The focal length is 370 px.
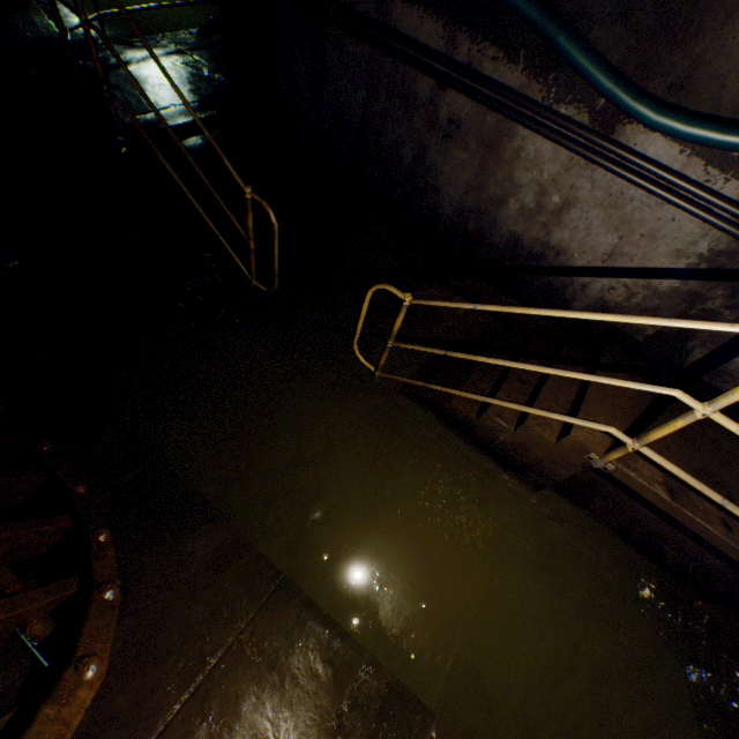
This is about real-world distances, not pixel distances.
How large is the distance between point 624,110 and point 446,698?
3919 millimetres

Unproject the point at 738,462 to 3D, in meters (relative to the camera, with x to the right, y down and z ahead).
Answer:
(2.72, 0.68, 2.72)

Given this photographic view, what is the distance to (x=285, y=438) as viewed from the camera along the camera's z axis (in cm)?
314

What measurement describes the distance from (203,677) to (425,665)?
139cm

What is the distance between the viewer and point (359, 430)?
3.32 meters

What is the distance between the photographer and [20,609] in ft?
3.56

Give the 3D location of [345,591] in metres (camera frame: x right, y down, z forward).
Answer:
(-0.17, 1.57, 2.61)

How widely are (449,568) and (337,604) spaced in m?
0.89

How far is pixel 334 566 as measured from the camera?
2.68 metres

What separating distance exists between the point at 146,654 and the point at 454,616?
1964mm

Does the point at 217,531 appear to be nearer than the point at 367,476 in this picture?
Yes

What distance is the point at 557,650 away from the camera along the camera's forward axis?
268cm

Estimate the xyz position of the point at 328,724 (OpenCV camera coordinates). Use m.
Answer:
(-0.23, 2.02, 2.10)

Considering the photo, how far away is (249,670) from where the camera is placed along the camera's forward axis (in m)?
2.15

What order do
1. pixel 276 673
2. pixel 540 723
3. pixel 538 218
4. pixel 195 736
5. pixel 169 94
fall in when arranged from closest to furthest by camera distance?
pixel 195 736 < pixel 276 673 < pixel 540 723 < pixel 538 218 < pixel 169 94

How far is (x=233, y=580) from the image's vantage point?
240 centimetres

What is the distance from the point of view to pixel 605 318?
1.90 meters

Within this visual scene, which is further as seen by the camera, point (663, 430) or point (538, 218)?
point (538, 218)

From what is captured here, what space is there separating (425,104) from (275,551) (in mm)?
3755

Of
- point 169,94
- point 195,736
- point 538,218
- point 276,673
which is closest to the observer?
point 195,736

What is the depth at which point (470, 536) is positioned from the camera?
3.01 m

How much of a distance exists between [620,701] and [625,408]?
2.05 metres
